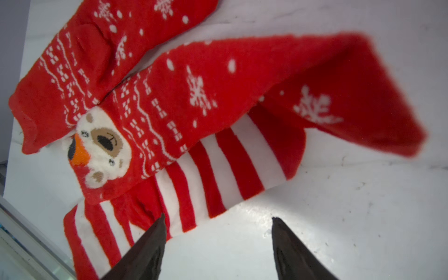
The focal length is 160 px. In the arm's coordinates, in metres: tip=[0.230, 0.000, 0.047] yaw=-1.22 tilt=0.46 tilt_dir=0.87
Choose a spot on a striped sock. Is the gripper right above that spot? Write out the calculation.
Striped sock: pixel (218, 169)
Going straight down, the gripper lands at: (226, 212)
Error right in the picture ≈ -0.006 m
Error up in the picture ≈ 0.028 m
Picture right, in the arm's axes = (cos(yaw), sin(yaw)) = (cos(-1.22), sin(-1.22)) = (0.344, -0.939)
Picture up, in the arm's axes = (-sin(yaw), cos(yaw)) = (0.939, 0.344)
Move = error right · picture right + error up · picture up = -0.006 · (0.344, -0.939) + 0.028 · (0.939, 0.344) = (0.024, 0.015) m
Goal = tip + move = (0.230, 0.000) + (0.024, 0.015) = (0.254, 0.015) m
Length of the move = √(0.024² + 0.015²) = 0.028 m
Lined up (within 0.02 m)? 0.028 ≥ 0.02, so no
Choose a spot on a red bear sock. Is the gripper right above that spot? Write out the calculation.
Red bear sock: pixel (194, 97)
Going straight down, the gripper lands at: (226, 212)
Error right in the picture ≈ -0.011 m
Error up in the picture ≈ 0.071 m
Picture right, in the arm's axes = (cos(yaw), sin(yaw)) = (cos(-1.22), sin(-1.22)) = (0.344, -0.939)
Picture up, in the arm's axes = (-sin(yaw), cos(yaw)) = (0.939, 0.344)
Move = error right · picture right + error up · picture up = -0.011 · (0.344, -0.939) + 0.071 · (0.939, 0.344) = (0.063, 0.035) m
Goal = tip + move = (0.230, 0.000) + (0.063, 0.035) = (0.293, 0.035) m
Length of the move = √(0.063² + 0.035²) = 0.072 m
Lined up (within 0.02 m)? 0.072 ≥ 0.02, so no
